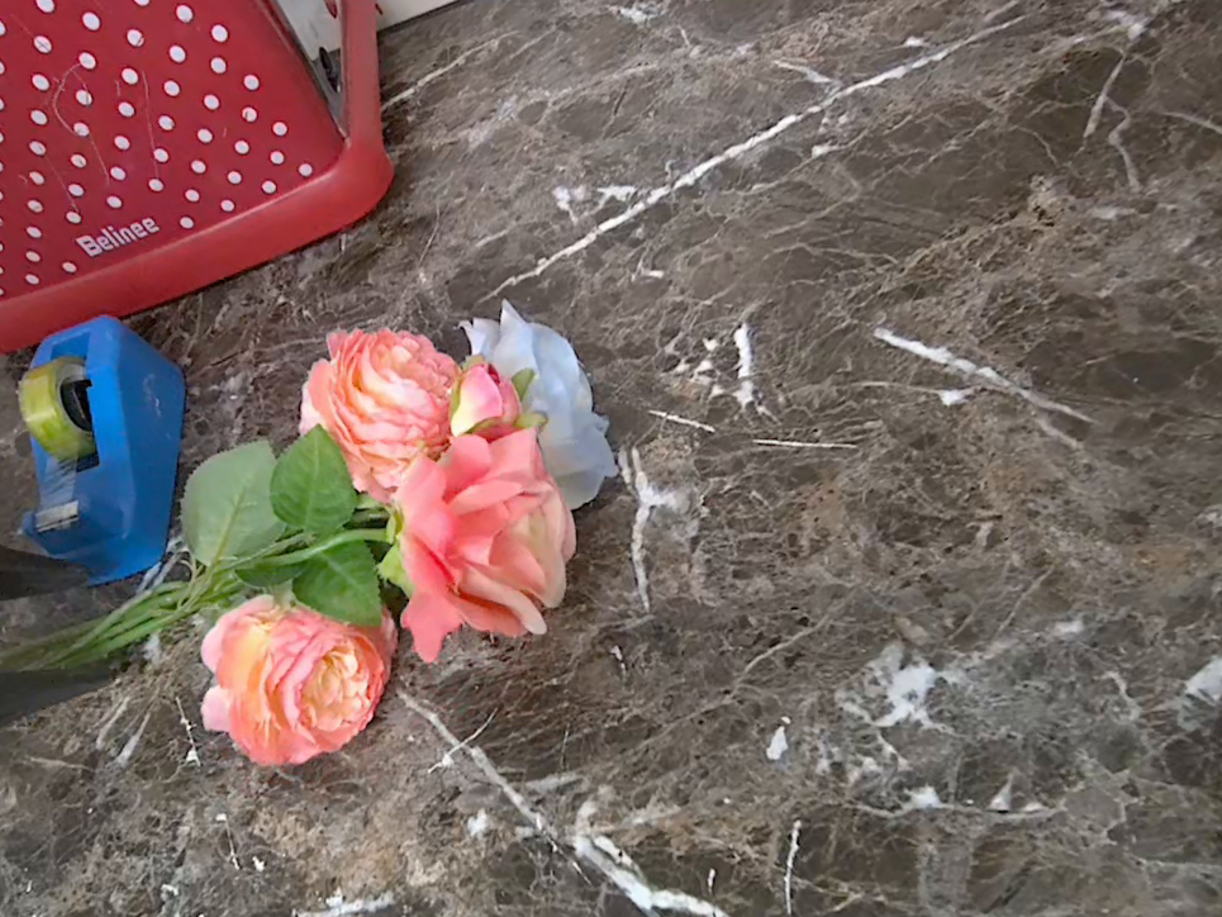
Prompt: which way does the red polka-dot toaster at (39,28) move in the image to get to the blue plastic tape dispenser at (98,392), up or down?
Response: down

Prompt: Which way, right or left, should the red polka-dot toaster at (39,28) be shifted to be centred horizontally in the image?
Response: right

